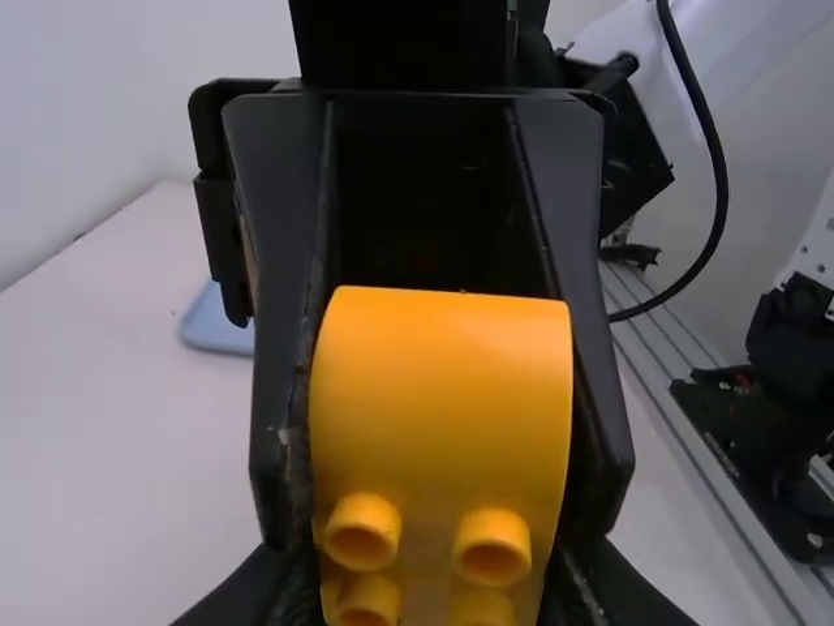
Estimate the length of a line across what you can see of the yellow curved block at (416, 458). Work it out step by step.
Actual span: about 3.0 cm
Edges: (311, 455), (566, 463)
Span in the image = sqrt((566 - 311)^2 + (463 - 455)^2) = 255 px
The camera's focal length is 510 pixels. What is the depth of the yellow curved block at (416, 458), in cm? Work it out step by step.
Distance from the camera = focal length * actual span / span in the image = 510 * 3.0 / 255 = 6.0 cm
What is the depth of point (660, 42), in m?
0.211
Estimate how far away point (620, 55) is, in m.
0.216
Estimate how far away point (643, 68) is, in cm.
21.1
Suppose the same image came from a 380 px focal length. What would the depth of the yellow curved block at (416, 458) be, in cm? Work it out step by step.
Distance from the camera = focal length * actual span / span in the image = 380 * 3.0 / 255 = 4.5 cm
